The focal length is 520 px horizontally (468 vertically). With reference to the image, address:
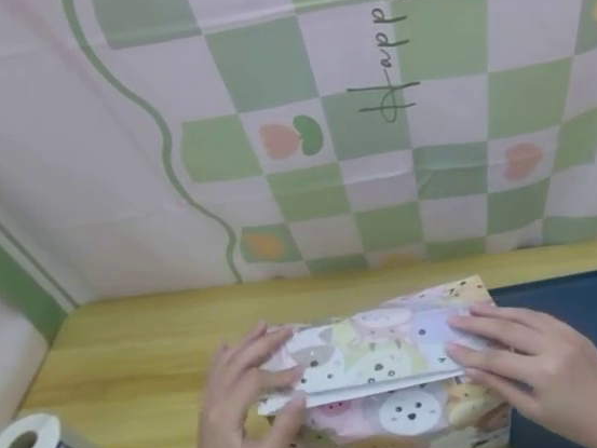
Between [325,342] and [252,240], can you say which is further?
[252,240]

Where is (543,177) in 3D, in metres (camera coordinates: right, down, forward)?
(0.295, -0.063, 0.588)

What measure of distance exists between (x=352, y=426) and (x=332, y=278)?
1.164ft

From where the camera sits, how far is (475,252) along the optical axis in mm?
701

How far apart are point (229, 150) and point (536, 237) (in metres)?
0.421

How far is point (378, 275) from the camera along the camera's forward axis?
2.407ft

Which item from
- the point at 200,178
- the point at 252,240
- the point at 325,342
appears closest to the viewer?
the point at 325,342

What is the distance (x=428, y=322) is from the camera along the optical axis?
41.0 cm

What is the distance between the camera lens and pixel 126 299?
2.626ft

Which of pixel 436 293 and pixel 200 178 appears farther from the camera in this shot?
pixel 200 178

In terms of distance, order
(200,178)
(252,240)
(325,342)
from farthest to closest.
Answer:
(252,240) > (200,178) > (325,342)

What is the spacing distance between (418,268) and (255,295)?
0.240m

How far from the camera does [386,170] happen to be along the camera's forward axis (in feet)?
1.948

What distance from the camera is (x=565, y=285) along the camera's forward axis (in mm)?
607

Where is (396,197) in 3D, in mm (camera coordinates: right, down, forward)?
(120, -36, 623)

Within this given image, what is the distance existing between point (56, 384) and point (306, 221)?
381mm

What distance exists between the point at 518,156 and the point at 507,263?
0.190 meters

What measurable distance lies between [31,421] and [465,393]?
0.428 meters

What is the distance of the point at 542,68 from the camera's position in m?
0.477

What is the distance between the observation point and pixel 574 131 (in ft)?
1.776

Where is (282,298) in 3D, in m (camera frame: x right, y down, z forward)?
(-0.021, 0.120, 0.757)

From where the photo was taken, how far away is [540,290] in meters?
0.614

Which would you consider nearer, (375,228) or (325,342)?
(325,342)
